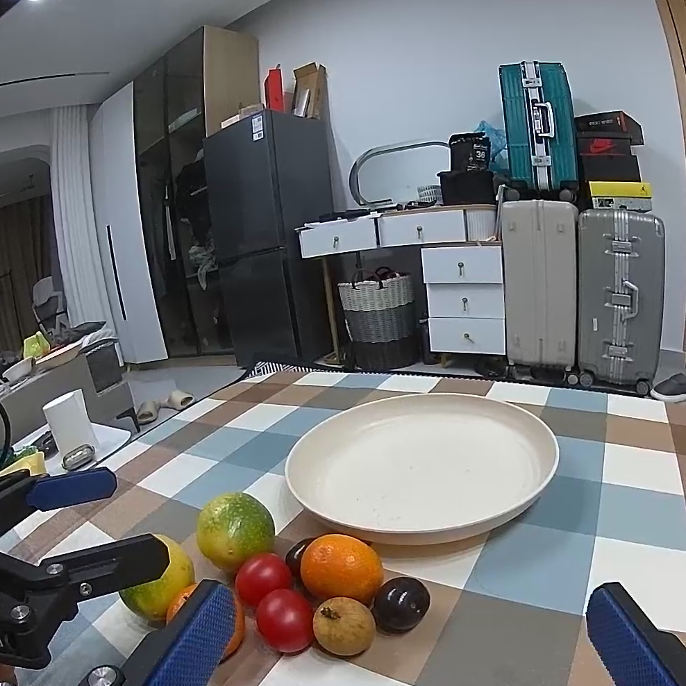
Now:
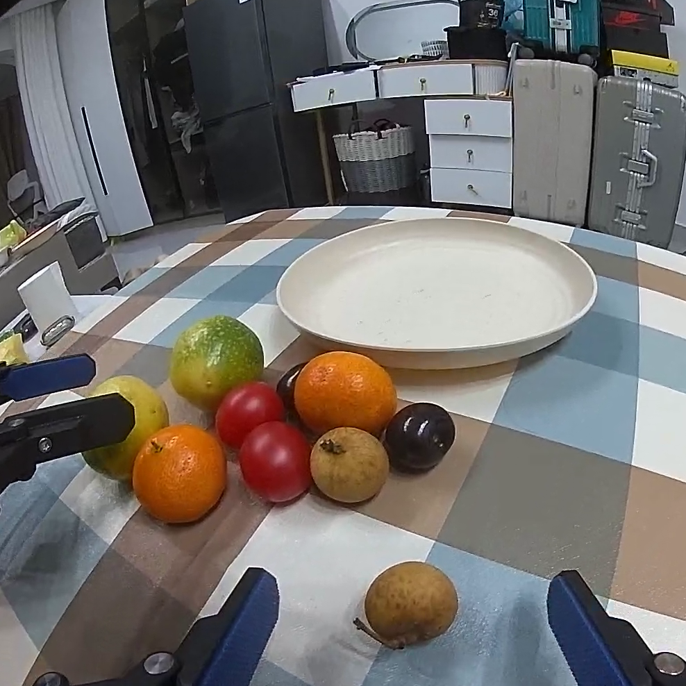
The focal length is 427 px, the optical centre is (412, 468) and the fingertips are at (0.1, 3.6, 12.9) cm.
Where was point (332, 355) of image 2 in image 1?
[331, 538]
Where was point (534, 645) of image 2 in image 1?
out of view
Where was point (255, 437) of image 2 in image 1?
[268, 600]
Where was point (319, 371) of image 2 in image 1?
[320, 551]
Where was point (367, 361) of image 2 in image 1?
[359, 544]
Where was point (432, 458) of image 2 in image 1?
[411, 621]
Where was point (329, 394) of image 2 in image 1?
[328, 571]
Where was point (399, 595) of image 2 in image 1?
out of view
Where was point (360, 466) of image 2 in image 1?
[352, 629]
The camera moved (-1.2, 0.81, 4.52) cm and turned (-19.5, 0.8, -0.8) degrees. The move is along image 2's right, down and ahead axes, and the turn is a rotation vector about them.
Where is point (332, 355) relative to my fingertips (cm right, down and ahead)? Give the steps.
Same point in image 1: (331, 538)
Lens distortion: too large to triangulate
Depth: about 17.7 cm
Right of the camera: about -3.4 cm
Down from the camera: about -4.9 cm
From the fingertips = (right, down, depth) - fingertips = (-3.4, -4.9, 17.7) - (0.1, 3.6, 12.9) = (-3.5, -8.5, 4.8) cm
Would the fingertips close on that exact spot? no
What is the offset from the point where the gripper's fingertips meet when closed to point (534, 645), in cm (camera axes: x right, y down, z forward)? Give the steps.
Same point in image 1: out of view, so can't triangulate
Depth: about 13.0 cm
Right of the camera: about 4.1 cm
Down from the camera: about 5.9 cm
From the fingertips = (right, down, depth) - fingertips = (4.1, 5.9, 13.0) - (0.1, 3.6, 12.9) = (4.0, 2.3, 0.1) cm
Would the fingertips close on that exact spot? no
